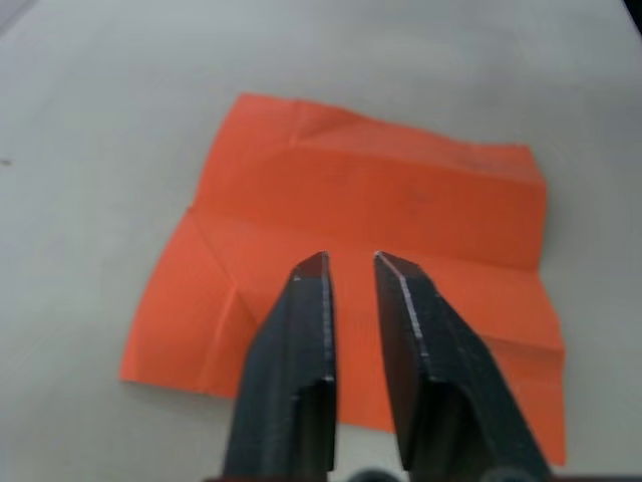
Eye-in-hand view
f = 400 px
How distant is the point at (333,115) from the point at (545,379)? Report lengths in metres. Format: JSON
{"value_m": 0.161}
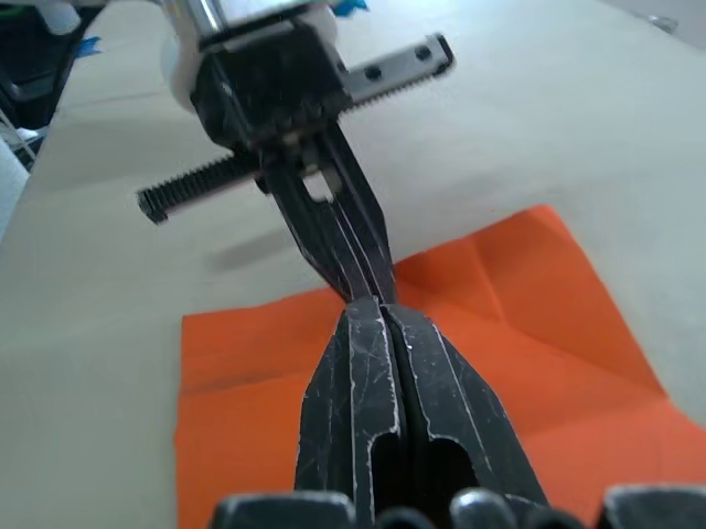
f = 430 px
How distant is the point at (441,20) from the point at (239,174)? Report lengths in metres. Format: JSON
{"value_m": 0.302}
